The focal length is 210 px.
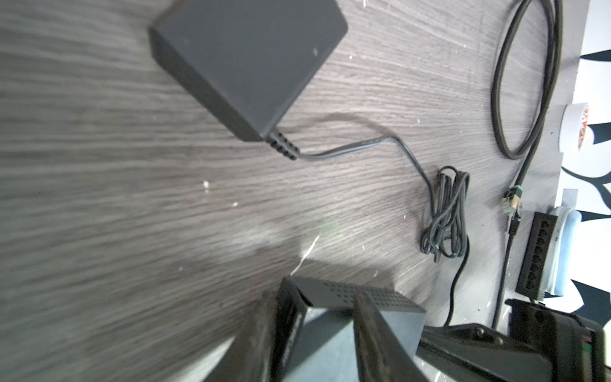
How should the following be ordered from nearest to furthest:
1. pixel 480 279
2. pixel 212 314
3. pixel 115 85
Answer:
1. pixel 115 85
2. pixel 212 314
3. pixel 480 279

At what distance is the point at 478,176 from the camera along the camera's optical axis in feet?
0.722

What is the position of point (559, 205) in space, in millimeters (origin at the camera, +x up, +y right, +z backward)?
(-47, 527, -455)

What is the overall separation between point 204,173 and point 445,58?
0.584 feet

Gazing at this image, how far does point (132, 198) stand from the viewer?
0.218ft

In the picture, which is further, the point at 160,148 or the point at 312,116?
the point at 312,116

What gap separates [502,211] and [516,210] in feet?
0.097

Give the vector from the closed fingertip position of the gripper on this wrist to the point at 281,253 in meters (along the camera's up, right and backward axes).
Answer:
(0.020, -0.014, -0.005)

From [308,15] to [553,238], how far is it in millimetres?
542

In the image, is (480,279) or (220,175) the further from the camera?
(480,279)

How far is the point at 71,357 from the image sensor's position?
6.3 centimetres

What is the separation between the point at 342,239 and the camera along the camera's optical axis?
0.397ft

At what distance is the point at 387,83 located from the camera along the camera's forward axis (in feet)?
0.411

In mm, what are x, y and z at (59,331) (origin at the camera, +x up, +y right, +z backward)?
(-40, -73, -61)

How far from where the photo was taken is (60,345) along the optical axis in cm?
6.2

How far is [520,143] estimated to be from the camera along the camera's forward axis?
285mm

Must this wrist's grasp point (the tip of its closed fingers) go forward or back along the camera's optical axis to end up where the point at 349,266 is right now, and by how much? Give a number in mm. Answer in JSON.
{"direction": "forward", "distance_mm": 34}

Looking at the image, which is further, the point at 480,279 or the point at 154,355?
the point at 480,279

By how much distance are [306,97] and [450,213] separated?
150 millimetres

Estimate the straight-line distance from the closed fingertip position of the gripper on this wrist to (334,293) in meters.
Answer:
0.012

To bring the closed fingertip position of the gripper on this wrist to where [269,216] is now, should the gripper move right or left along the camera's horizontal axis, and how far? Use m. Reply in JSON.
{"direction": "left", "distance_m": 0.018}

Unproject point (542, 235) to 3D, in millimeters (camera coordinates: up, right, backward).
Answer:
(-87, 401, -372)

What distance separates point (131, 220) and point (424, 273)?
7.83 inches

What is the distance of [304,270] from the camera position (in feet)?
0.356

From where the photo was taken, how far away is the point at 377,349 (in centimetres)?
6.2

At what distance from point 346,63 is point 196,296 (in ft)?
0.381

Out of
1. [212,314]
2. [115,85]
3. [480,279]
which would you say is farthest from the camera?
[480,279]
